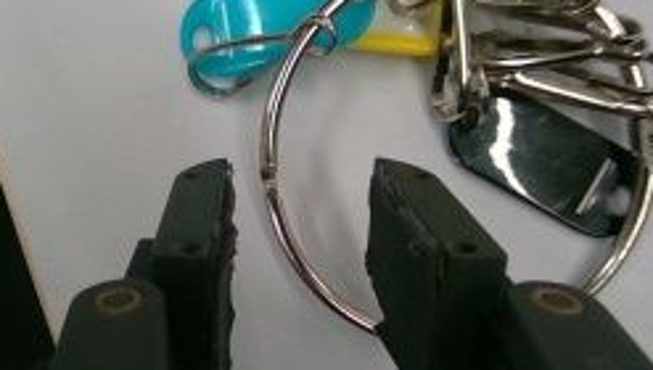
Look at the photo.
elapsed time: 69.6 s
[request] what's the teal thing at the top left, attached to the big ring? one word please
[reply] tag
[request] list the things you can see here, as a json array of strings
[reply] ["large metal ring", "teal tag", "yellow tag", "dark tag", "small metal rings", "gripper jaws", "pale surface"]
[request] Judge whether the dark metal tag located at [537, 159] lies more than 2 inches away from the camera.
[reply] Yes
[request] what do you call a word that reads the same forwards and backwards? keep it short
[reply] a palindrome
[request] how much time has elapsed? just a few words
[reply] 69.6 seconds
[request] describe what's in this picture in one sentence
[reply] a robot gripper's two dark jaws are open around one side of a big metal ring that holds several colored tags on smaller rings, all on a pale surface.
